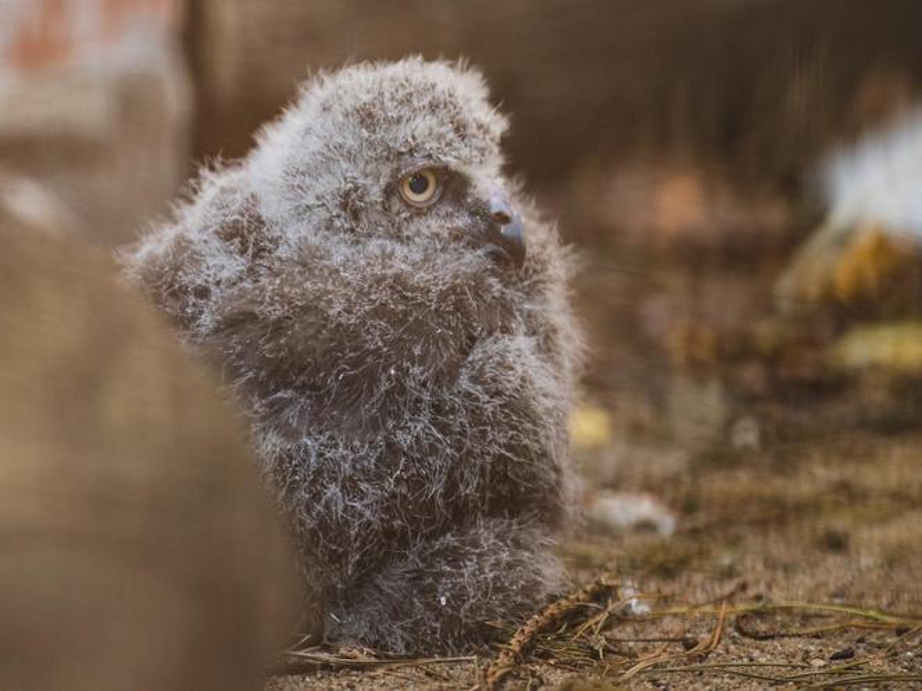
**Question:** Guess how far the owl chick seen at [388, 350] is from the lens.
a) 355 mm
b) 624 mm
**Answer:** b

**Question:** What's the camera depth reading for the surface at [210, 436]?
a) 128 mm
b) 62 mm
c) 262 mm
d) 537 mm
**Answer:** d

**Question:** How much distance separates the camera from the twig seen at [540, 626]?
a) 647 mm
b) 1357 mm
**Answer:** a

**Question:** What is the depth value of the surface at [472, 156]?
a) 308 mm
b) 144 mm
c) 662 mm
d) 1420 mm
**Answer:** c

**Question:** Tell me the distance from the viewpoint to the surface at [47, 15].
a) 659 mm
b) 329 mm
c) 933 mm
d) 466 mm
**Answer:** a

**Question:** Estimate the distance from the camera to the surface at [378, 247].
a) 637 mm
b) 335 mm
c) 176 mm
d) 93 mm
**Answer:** a

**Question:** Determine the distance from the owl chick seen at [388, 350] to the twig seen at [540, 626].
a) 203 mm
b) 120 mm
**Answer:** b

